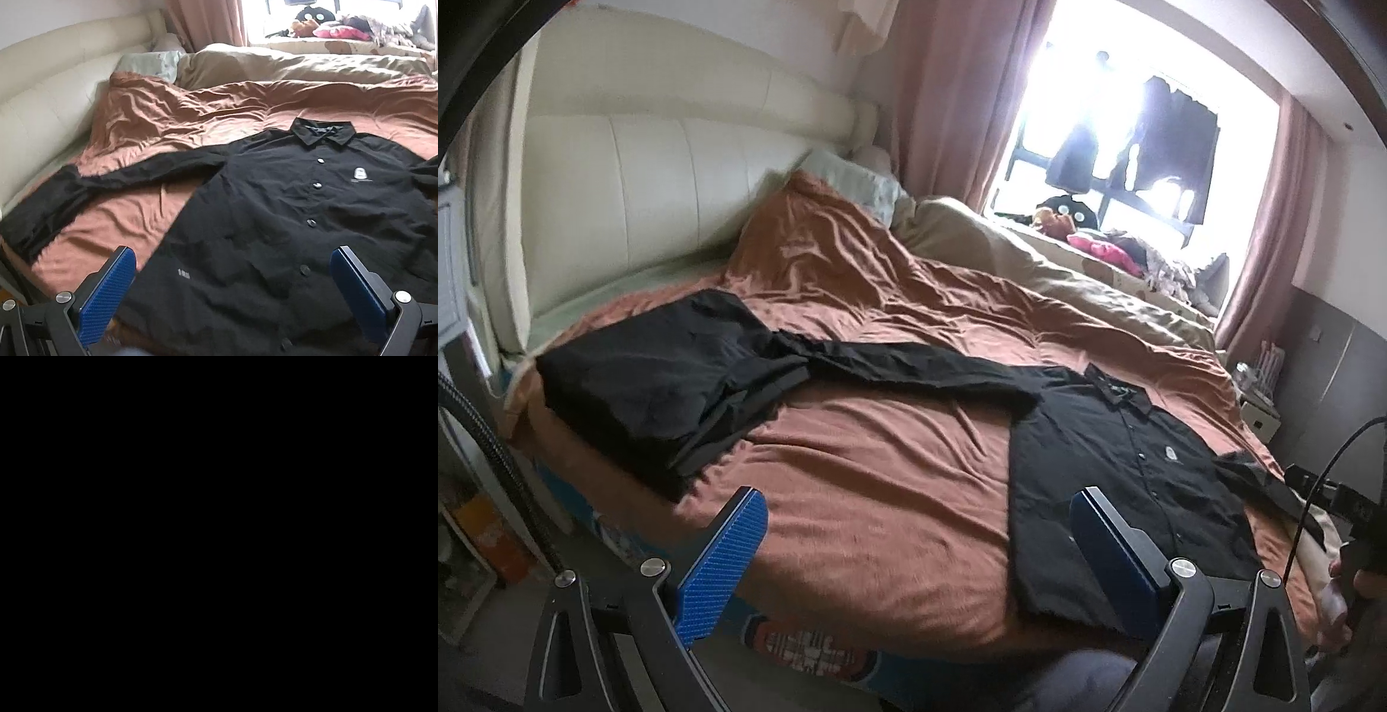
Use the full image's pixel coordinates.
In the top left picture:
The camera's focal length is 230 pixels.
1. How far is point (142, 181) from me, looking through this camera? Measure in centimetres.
58.7 cm
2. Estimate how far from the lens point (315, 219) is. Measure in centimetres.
34.1 cm
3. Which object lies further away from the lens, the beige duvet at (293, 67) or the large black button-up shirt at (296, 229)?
the beige duvet
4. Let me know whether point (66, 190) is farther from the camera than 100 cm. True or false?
false
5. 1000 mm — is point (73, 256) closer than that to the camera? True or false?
true
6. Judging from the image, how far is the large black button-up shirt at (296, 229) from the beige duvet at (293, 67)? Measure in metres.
0.927 m
